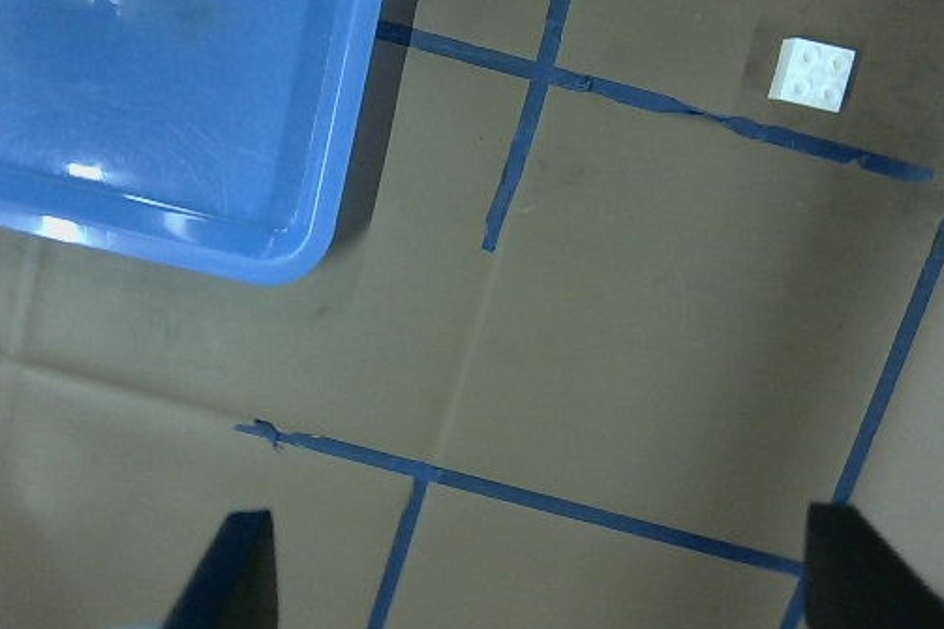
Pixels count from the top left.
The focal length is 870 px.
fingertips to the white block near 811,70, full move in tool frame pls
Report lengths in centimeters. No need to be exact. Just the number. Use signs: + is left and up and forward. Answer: [-16, 10, 29]
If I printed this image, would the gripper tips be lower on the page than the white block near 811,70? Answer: yes
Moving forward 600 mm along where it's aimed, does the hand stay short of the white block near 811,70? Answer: no
